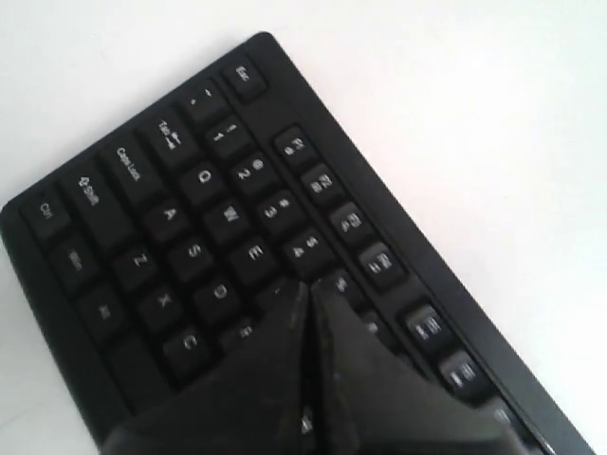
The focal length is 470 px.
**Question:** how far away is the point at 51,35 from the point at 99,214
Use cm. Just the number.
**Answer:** 10.0

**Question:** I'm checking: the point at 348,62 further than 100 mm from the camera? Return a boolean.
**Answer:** true

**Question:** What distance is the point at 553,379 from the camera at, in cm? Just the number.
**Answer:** 18.3

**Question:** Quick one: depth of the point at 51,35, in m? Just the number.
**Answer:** 0.223

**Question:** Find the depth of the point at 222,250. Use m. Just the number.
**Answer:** 0.177

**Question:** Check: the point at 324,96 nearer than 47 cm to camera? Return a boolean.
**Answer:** true

